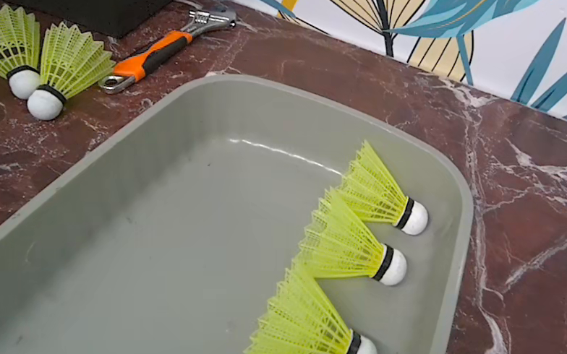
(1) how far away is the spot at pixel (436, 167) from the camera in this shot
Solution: The depth is 380 millimeters.
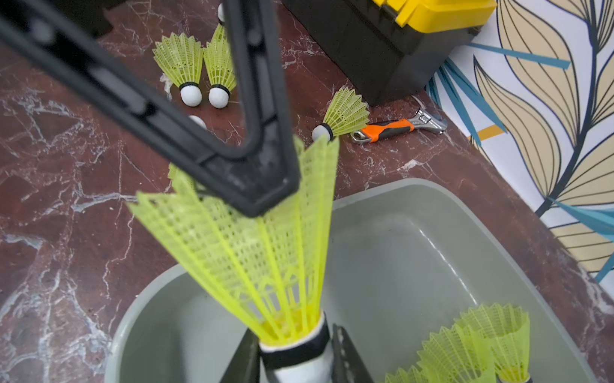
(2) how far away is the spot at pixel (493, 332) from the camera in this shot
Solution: The depth is 276 millimeters.
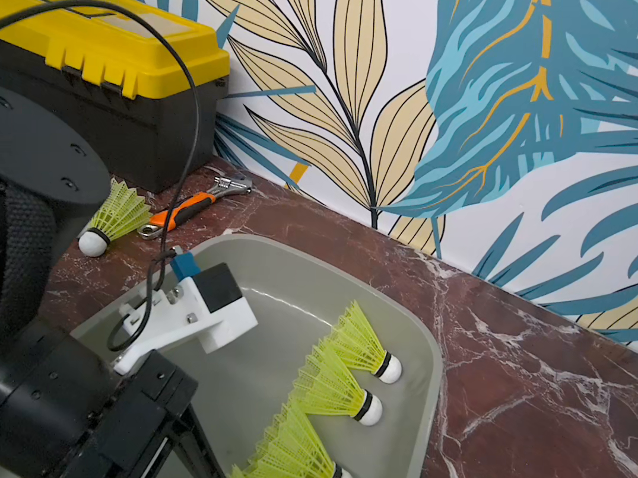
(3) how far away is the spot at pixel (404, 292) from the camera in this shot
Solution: The depth is 513 millimeters.
